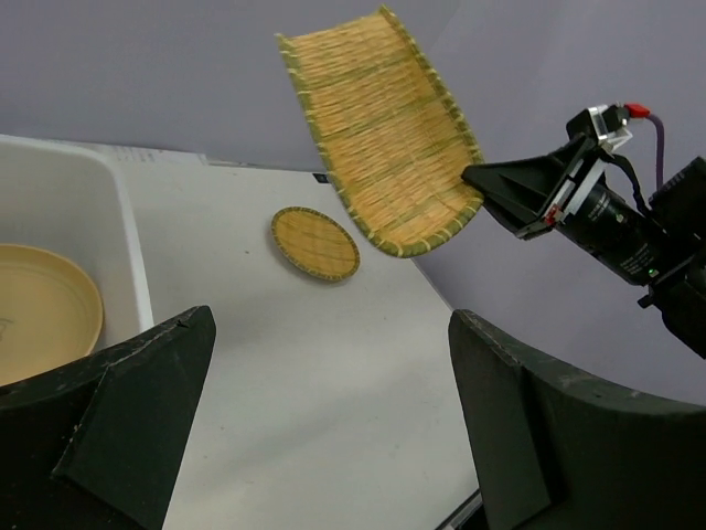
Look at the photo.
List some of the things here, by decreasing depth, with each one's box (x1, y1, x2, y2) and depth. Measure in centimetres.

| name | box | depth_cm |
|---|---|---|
| round woven bamboo tray | [271, 206, 360, 282] | 81.4 |
| white plastic bin | [0, 135, 153, 349] | 46.7 |
| round wooden plate | [0, 245, 104, 385] | 43.2 |

